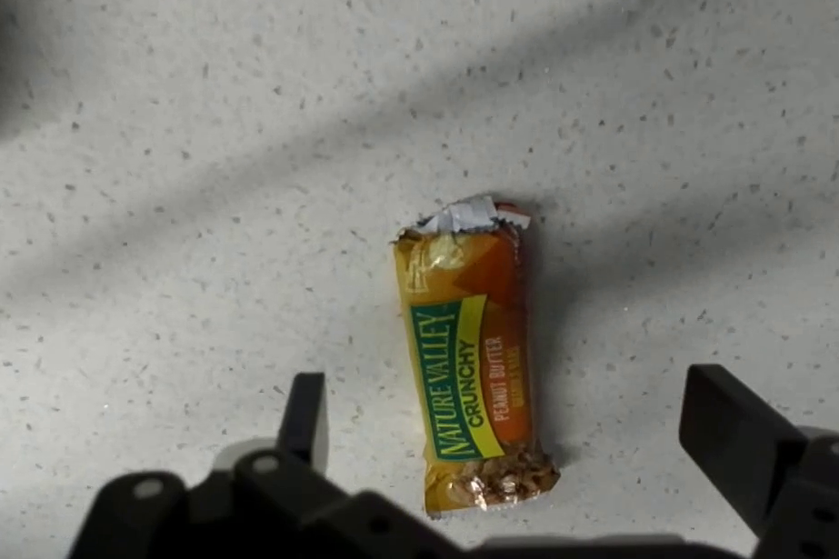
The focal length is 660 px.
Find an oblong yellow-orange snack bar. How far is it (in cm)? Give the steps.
Position in the image: (461, 251)
Edge pixels: (412, 361), (527, 347)
Size in pixels = sqrt((527 - 412)^2 + (361 - 347)^2) = 116 px
Physical size ≈ 3.9 cm
Depth = focal length * physical size / size in pixels = 660 * 3.9 / 116 = 22.2 cm
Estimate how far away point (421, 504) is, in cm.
28.9
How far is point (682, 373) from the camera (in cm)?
26.1
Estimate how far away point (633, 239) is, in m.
0.231
